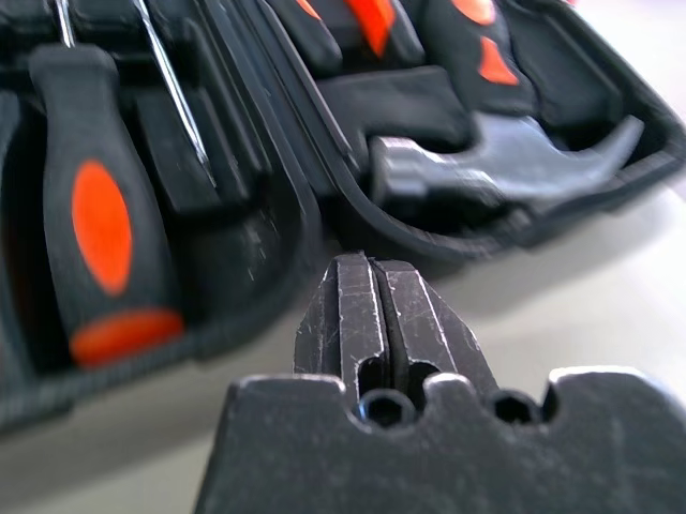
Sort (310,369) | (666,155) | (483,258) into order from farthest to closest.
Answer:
(666,155) → (483,258) → (310,369)

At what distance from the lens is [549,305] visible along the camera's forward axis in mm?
147

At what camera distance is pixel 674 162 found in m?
0.129

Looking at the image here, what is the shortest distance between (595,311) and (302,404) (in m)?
0.137

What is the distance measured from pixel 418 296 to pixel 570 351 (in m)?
0.090

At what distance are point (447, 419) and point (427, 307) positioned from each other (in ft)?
0.092

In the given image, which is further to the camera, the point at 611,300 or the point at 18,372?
the point at 611,300

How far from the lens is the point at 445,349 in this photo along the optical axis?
6.6 cm

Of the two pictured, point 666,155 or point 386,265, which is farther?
point 666,155

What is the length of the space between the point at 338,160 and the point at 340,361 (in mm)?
60

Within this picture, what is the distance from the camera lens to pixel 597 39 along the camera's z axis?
0.514 ft

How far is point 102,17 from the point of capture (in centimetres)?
13.2

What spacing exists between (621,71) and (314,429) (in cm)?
16.8

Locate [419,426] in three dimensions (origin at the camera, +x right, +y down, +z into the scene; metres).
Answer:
(0.010, 0.021, 0.050)

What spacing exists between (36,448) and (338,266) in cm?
9.1

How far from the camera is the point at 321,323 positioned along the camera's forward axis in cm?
7.4

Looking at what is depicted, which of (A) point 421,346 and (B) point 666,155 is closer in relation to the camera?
(A) point 421,346

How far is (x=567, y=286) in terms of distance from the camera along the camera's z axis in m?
0.152

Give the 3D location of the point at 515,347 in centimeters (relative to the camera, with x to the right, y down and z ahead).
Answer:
(5.8, 3.0, 13.6)

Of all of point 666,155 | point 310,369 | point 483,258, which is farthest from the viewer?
point 666,155

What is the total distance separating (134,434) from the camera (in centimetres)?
11.0

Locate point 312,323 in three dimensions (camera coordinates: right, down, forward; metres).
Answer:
(-0.004, 0.012, 0.075)

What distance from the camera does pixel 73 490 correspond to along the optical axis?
0.102 metres
